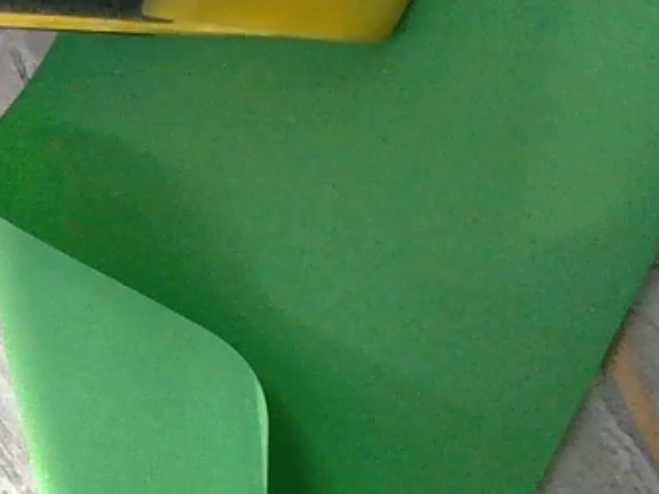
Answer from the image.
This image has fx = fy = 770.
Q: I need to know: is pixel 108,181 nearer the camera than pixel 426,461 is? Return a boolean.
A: False
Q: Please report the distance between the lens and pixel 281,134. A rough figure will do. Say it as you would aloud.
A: Ten centimetres.
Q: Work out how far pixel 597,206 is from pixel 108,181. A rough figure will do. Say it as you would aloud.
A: Seven centimetres.
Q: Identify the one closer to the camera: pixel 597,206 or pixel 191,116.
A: Pixel 597,206.
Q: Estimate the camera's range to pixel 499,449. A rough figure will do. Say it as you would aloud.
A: Nine centimetres.
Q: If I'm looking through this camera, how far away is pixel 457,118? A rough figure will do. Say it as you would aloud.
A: Nine centimetres.
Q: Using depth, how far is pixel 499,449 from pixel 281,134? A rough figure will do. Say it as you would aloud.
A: Five centimetres.
